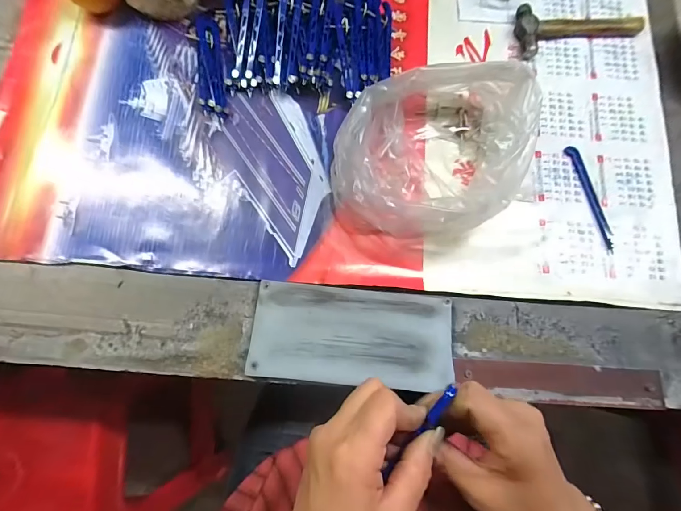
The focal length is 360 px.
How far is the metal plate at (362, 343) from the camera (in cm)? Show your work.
Edges: (251, 328), (451, 347)
True size: about 20.1 cm
Size in the image = sqrt((451 - 251)^2 + (347 - 328)^2) = 201 px
Distance from the camera = focal length * true size / size in the image = 360 * 20.1 / 201 = 36.0 cm
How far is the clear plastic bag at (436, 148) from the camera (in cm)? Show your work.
Edges: (333, 148), (535, 148)
True size: about 21.2 cm
Size in the image = 535 - 333 = 202 px
Distance from the camera = focal length * true size / size in the image = 360 * 21.2 / 202 = 37.8 cm
